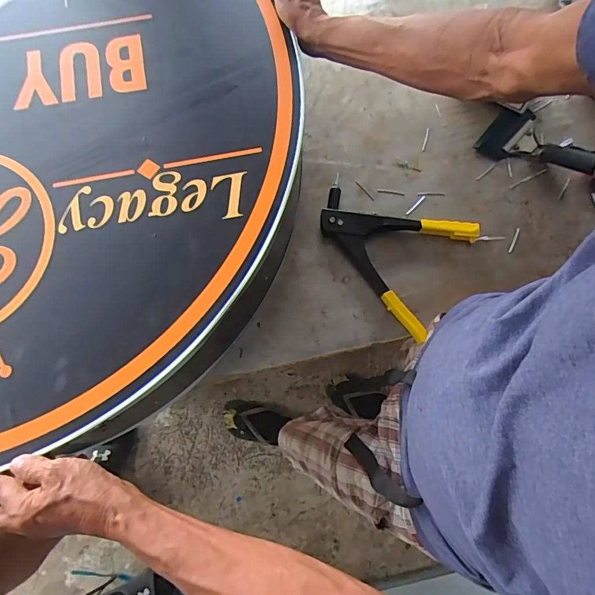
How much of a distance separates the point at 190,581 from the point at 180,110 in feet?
1.60

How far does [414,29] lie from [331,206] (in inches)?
9.66

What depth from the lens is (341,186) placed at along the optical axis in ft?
2.15

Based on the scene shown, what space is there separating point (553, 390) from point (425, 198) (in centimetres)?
45.6

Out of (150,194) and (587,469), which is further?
(150,194)

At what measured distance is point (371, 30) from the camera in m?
0.47

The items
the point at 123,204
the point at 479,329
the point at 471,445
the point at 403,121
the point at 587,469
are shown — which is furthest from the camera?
the point at 403,121

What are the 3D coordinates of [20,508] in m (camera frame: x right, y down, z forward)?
(-0.242, 0.184, 0.360)

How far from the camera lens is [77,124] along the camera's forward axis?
0.50 metres

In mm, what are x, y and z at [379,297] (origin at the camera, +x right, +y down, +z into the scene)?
(122, 0, 610)

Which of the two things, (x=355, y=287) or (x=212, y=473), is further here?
(x=212, y=473)

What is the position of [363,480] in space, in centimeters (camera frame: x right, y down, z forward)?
(9.0, 24.9, 56.2)

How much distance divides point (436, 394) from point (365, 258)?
0.29m

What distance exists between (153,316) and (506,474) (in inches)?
14.05

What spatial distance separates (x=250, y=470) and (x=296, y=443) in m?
0.55

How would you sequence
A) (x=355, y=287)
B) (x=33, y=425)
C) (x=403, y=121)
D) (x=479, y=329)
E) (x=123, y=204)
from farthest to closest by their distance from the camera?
(x=403, y=121), (x=355, y=287), (x=123, y=204), (x=33, y=425), (x=479, y=329)

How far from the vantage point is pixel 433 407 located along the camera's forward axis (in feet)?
1.23

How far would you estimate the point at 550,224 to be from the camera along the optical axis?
0.64m

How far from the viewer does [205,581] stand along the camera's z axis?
0.32m

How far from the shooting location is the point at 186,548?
33.7 cm

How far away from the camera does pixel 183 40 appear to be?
519mm

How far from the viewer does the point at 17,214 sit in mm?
473

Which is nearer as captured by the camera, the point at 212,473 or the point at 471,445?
the point at 471,445
